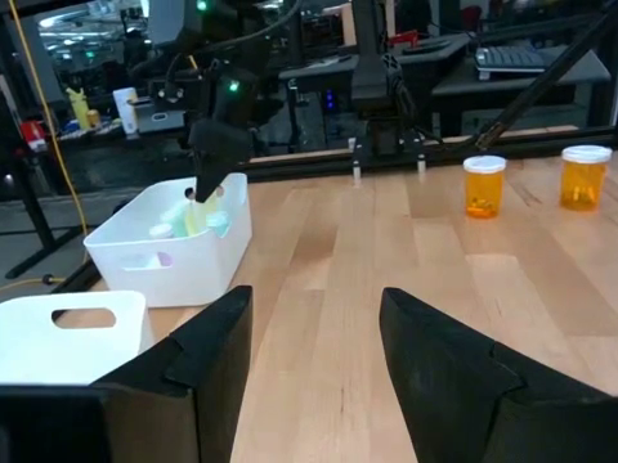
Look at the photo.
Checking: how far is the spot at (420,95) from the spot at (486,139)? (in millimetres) 399 millimetres.
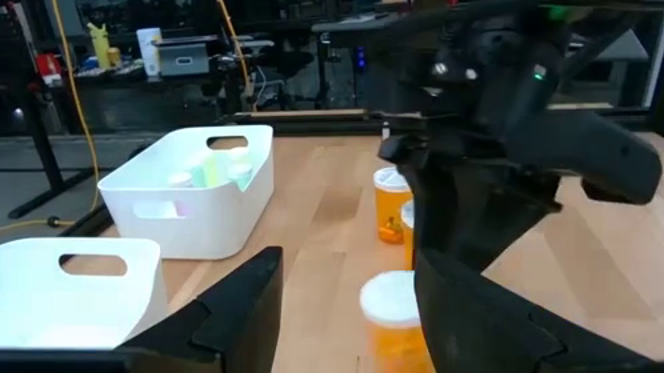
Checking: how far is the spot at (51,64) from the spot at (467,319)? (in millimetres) 2608 millimetres.
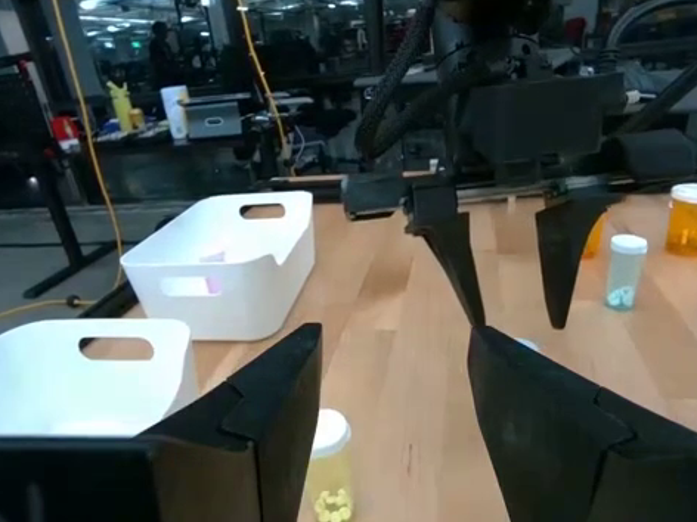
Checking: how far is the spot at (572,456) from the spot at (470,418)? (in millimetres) 276 millimetres.
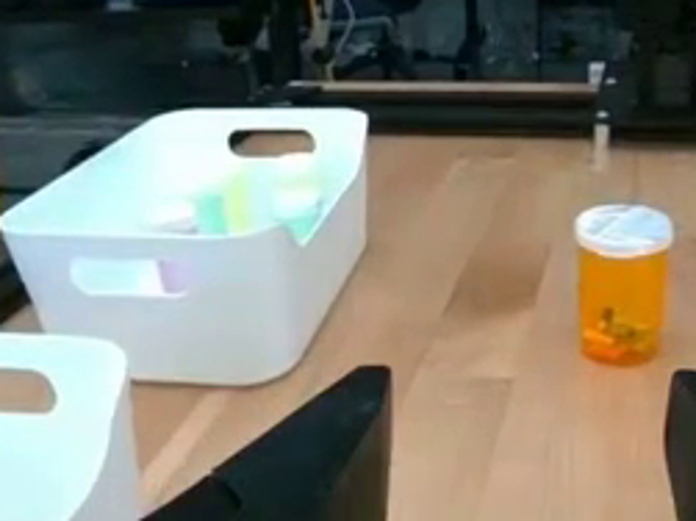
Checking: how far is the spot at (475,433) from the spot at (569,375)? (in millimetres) 64 millimetres.
